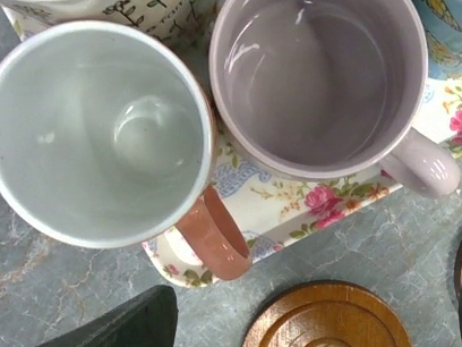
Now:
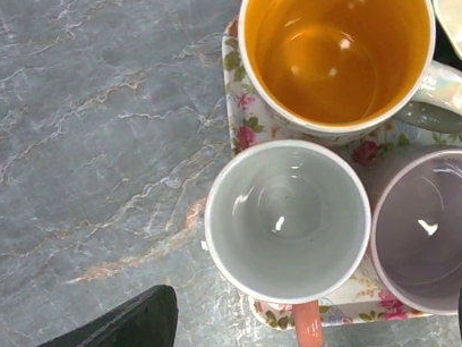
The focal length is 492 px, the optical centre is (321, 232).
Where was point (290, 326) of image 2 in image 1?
[215, 275]
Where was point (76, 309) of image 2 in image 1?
out of view
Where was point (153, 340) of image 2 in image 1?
on the gripper
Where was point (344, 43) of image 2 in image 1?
out of view
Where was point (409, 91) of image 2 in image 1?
out of view
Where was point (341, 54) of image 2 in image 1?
out of view
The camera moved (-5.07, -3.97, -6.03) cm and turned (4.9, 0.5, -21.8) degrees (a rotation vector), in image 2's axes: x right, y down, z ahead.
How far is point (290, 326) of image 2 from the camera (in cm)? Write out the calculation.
Same point in image 1: (215, 275)
Lens distortion: small
Corrected for the turn = (215, 275) rotated by (-4.9, -0.5, 21.8) degrees = (193, 273)
Parallax in x = 193 - 290 = -97 px
Pixels from centre = 193 - 321 = -128 px
Depth = (focal length * move right - pixels from centre * move ahead) / parallax = (492 * (-5.07) - (-128) * (-6.03)) / (-97) = (-2494.44 - 771.84) / (-97) = -3266.28 / (-97) = 33.7 cm
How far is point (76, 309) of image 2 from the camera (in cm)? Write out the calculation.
Same point in image 1: out of view, so can't triangulate
Depth ~ 34.4 cm
